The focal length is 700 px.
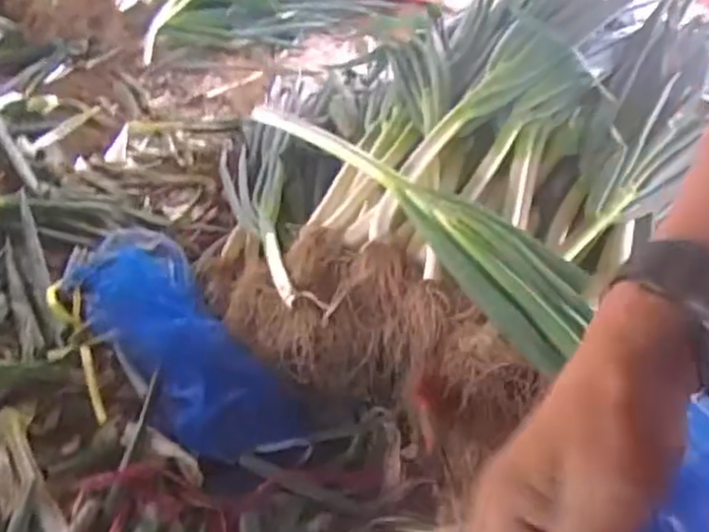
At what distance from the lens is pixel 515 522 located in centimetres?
23.7

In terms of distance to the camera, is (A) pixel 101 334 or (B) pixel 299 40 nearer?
(A) pixel 101 334

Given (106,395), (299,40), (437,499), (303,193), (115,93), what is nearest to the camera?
(437,499)

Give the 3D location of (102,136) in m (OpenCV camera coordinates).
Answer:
(-0.540, -0.278, 1.507)

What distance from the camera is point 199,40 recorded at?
1.795 meters

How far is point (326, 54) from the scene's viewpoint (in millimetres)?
1830

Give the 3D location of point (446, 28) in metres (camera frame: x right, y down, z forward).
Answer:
(0.162, -0.420, 1.238)

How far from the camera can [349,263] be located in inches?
37.74

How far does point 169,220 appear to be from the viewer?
1330 mm

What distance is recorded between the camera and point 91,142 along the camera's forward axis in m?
1.478

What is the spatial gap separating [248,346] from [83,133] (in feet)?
2.486

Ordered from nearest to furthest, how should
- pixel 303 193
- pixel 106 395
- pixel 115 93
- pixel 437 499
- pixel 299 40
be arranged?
pixel 437 499
pixel 106 395
pixel 303 193
pixel 115 93
pixel 299 40

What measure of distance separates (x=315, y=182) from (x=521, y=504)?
1.201m

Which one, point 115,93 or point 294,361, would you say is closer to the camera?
point 294,361

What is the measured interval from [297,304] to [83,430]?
342 millimetres

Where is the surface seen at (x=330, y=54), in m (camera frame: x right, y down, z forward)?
(-0.063, -0.552, 1.832)

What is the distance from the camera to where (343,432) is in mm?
965

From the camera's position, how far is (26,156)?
143.0 cm

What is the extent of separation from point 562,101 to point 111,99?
107.1 centimetres

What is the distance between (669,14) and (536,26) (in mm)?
271

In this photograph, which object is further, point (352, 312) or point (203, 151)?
point (203, 151)

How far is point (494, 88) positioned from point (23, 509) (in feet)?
2.812

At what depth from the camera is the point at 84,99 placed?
161.0 cm
